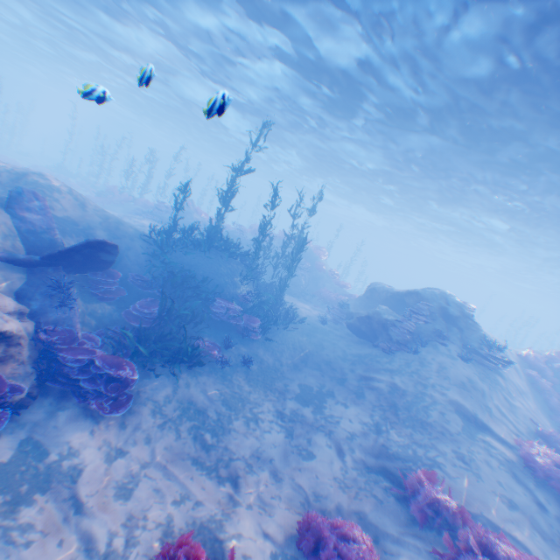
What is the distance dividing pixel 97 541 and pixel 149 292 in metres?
7.70

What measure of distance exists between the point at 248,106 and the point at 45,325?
902 inches

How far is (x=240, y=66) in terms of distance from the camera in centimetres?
1770

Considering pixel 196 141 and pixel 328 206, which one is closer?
pixel 196 141

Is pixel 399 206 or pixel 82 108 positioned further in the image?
pixel 82 108

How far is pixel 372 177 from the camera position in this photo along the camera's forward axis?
27.9 meters

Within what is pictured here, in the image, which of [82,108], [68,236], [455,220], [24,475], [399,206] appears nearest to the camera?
[24,475]

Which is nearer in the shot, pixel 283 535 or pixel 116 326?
pixel 283 535

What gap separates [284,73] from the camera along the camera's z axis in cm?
1625

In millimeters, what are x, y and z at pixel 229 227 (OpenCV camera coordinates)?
(-5031, -5206, 28000)

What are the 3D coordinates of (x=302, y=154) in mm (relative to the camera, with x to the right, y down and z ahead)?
(2411, -13565, 30250)

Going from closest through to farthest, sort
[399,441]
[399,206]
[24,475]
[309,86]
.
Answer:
[24,475]
[399,441]
[309,86]
[399,206]

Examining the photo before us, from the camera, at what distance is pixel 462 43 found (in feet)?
32.1

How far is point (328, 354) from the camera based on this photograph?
1242 centimetres

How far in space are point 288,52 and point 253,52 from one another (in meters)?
2.57

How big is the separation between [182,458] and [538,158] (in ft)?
66.1

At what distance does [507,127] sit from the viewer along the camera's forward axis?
42.4 feet

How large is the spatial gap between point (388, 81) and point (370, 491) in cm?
1627

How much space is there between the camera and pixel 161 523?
5.34 meters

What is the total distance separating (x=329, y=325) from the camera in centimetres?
1672

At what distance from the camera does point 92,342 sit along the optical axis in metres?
7.68

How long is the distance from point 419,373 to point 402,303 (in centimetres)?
603

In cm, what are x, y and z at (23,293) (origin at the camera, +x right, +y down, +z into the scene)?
(-653, 34, 712)
